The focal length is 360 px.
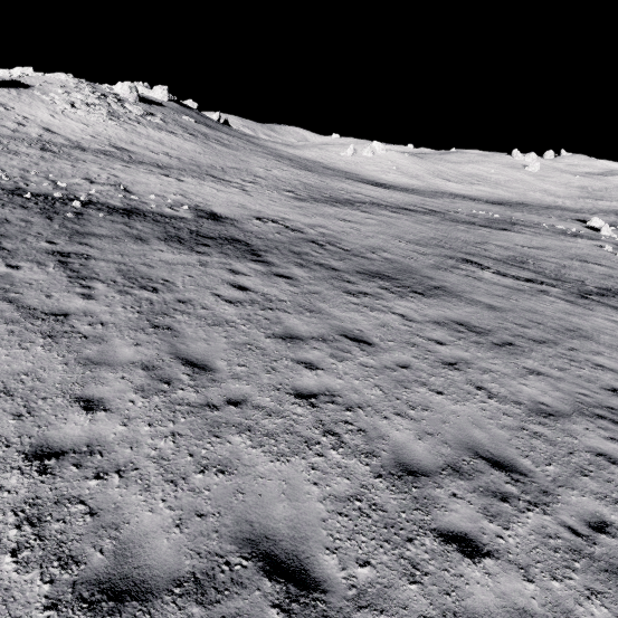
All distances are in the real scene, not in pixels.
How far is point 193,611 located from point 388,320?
836cm

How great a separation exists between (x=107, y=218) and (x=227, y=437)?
13.1 meters

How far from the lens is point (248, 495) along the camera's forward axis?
4.74 meters

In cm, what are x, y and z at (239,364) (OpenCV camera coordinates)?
(-144, 116, 733)

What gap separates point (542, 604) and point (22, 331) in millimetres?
9420

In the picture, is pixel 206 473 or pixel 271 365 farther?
pixel 271 365

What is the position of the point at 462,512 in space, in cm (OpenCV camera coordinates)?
(217, 290, 515)

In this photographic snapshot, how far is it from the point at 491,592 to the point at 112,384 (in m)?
6.22

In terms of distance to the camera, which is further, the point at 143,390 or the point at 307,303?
the point at 307,303

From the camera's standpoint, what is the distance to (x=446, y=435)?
6.57 metres

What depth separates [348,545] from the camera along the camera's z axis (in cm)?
440

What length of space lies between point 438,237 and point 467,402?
687 inches

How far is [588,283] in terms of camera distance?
18.7m

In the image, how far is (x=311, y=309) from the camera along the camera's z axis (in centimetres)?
1038

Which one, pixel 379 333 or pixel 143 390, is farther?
pixel 379 333

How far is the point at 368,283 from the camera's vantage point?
1320 cm

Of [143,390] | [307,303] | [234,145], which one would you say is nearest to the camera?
[143,390]

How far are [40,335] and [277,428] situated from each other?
5.19 metres

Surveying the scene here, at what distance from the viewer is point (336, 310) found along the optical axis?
10.6 metres

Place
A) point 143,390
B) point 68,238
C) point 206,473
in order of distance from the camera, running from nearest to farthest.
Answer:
point 206,473 < point 143,390 < point 68,238

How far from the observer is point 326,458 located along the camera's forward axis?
18.2ft

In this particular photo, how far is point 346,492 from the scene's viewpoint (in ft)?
16.7

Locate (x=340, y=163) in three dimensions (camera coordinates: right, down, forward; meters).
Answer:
(6.07, -28.72, 71.38)
